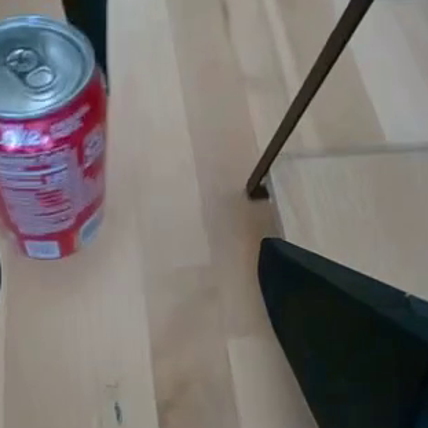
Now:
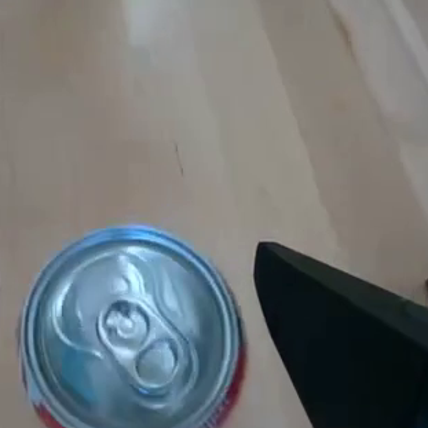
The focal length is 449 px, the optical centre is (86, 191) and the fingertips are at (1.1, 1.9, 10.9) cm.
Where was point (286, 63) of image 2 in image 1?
[179, 32]
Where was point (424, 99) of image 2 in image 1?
[270, 61]
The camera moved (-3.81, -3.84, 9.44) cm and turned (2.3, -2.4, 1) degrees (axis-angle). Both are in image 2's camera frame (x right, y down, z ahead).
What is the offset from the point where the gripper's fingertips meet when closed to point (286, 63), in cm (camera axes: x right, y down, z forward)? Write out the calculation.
In image 1: (179, 32)
Lens distortion: small
Without the rotation = (179, 32) rotated by (-2.3, 2.4, -1) degrees = (195, 49)
Parallax in x = 195 − 286 = -91 px
Pixels from centre = 195 − 86 = 109 px
Depth = (focal length × move right − pixels from centre × move ahead) / parallax = (449 × (-3.81) − 109 × 9.44) / (-91) = (-1710.69 − 1028.96) / (-91) = -2739.65 / (-91) = 30.1 cm
Right of the camera ≈ 13.6 cm
Down from the camera ≈ -8.6 cm
Offset = (right, down, depth) − fingertips = (13.6, -8.6, 30.1) − (1.1, 1.9, 10.9) = (12.5, -10.5, 19.2) cm
Between the fingers? no
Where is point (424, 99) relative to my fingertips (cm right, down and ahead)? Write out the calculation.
In image 1: (270, 61)
Lens distortion: small
Without the rotation = (270, 61) rotated by (-2.3, 2.4, -1) degrees = (288, 75)
Parallax in x = 288 − 424 = -136 px
Pixels from centre = 288 − 86 = 202 px
Depth = (focal length × move right − pixels from centre × move ahead) / parallax = (449 × (-3.81) − 202 × 9.44) / (-136) = (-1710.69 − 1906.88) / (-136) = -3617.57 / (-136) = 26.6 cm
Right of the camera ≈ 20.3 cm
Down from the camera ≈ -5.5 cm
Offset = (right, down, depth) − fingertips = (20.3, -5.5, 26.6) − (1.1, 1.9, 10.9) = (19.2, -7.4, 15.7) cm
Between the fingers? no
